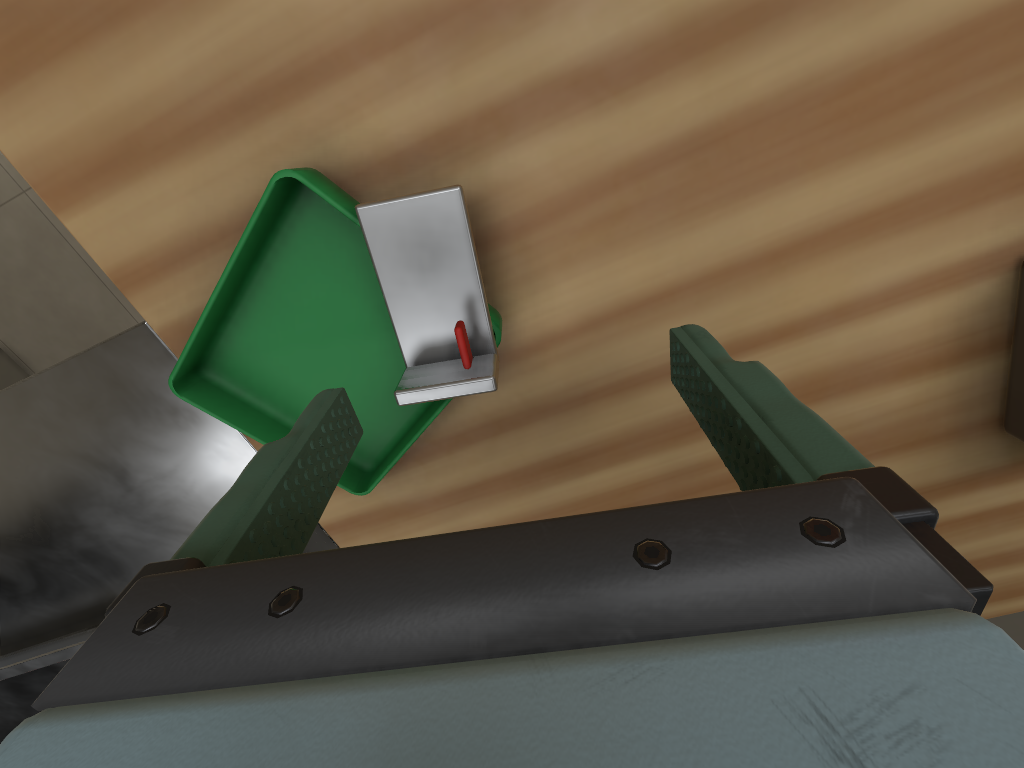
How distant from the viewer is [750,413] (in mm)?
97

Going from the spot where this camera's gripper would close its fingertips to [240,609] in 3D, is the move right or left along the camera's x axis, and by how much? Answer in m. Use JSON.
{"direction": "left", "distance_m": 0.036}

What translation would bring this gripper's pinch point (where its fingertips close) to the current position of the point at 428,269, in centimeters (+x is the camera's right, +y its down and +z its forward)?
(-3.8, -5.4, 5.8)

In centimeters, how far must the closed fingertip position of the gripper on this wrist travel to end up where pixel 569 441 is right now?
15.7

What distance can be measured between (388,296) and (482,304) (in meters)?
0.046

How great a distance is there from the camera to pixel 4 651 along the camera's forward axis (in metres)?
0.450

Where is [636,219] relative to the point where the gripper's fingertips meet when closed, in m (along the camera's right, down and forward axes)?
(0.067, -0.086, 0.079)

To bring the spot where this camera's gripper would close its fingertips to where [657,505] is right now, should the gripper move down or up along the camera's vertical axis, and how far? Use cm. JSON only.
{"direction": "down", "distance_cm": 1.8}

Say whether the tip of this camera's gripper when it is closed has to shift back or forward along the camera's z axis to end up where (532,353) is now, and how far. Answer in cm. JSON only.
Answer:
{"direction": "forward", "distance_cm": 11.6}

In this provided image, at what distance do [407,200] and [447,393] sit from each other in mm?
89

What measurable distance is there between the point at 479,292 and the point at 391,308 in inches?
1.76

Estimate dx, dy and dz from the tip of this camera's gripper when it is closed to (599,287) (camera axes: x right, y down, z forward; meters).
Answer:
(0.051, -0.054, 0.096)

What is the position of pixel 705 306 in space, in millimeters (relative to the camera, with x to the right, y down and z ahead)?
(111, -45, 254)

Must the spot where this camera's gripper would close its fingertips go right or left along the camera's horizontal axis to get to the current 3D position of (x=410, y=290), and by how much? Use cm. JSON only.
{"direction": "left", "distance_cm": 4.8}

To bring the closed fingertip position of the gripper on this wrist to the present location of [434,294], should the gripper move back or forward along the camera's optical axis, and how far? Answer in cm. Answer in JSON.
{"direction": "forward", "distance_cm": 6.4}

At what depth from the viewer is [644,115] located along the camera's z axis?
0.210 m

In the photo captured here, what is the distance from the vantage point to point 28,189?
3.529ft

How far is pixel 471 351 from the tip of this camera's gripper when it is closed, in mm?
82

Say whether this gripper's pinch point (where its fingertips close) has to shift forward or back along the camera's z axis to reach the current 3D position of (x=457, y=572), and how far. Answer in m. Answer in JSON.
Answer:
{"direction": "back", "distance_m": 0.093}

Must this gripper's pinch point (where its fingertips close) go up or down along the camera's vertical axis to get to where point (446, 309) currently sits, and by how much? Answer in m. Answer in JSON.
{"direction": "up", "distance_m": 0.037}
